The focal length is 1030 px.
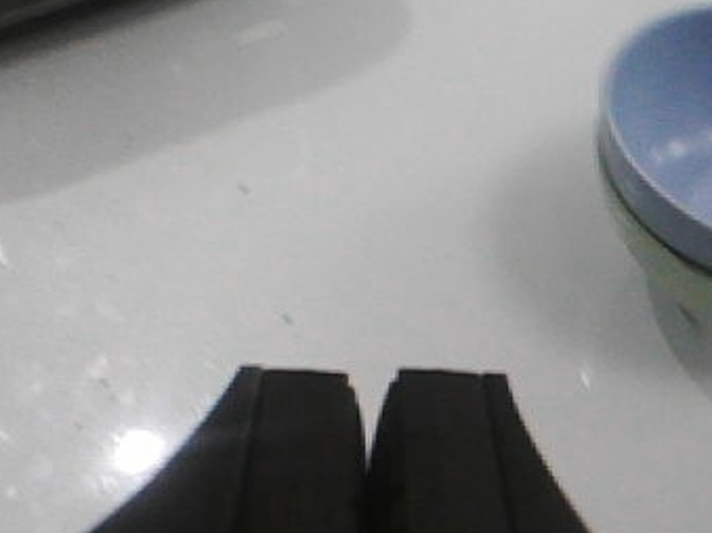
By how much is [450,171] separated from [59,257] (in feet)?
0.590

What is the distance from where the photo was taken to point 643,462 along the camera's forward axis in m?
0.377

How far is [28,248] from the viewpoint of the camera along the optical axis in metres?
0.468

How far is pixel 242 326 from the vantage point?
0.430 meters

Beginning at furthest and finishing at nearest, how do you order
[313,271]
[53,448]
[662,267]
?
[313,271] → [53,448] → [662,267]

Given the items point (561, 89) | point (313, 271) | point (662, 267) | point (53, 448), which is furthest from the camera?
point (561, 89)

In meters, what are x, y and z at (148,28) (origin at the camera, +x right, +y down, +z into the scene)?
(-0.112, -0.128, 0.550)

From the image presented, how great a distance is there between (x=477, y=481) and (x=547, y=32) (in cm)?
45.8

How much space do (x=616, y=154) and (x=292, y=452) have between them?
0.944 ft

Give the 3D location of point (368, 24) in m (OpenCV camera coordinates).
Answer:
(0.007, -0.128, 0.538)

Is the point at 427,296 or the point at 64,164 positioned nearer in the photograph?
the point at 427,296

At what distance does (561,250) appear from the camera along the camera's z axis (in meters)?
0.437

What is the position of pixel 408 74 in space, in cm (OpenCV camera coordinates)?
(2.6, -9.7, 51.2)

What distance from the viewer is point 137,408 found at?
412 mm

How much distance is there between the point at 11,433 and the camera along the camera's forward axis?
0.412m

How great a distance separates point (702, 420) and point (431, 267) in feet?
0.408

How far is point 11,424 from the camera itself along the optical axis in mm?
414

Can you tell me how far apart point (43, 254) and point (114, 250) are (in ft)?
0.106

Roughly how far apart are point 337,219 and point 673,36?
0.531 ft

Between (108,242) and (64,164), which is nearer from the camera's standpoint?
(108,242)

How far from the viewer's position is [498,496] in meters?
0.093

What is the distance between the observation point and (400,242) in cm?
44.8

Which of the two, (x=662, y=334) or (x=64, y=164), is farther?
(x=64, y=164)
